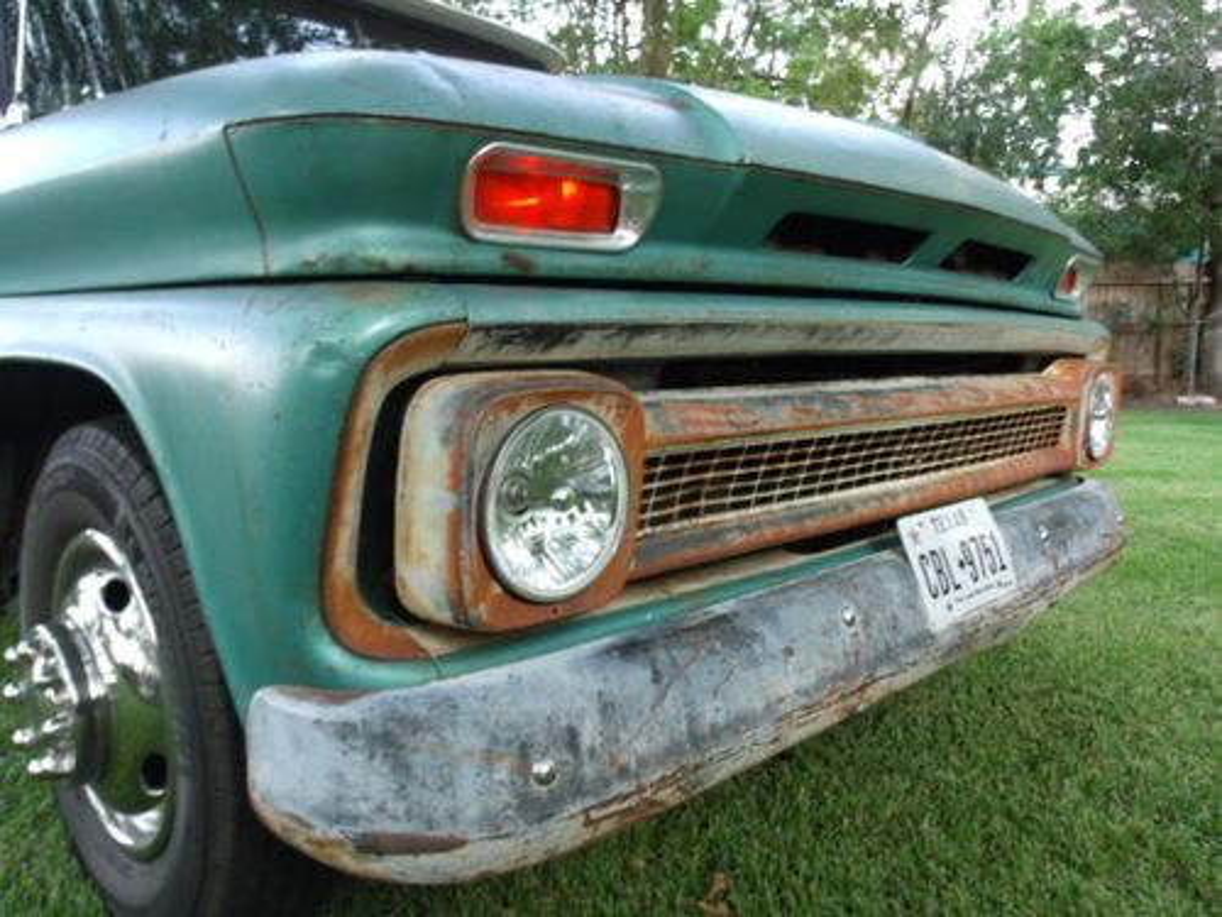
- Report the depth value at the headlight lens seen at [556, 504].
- Approximately 1.44 m.
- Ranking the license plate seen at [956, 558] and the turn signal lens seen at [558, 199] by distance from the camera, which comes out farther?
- The license plate.
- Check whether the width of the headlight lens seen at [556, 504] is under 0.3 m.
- Yes.
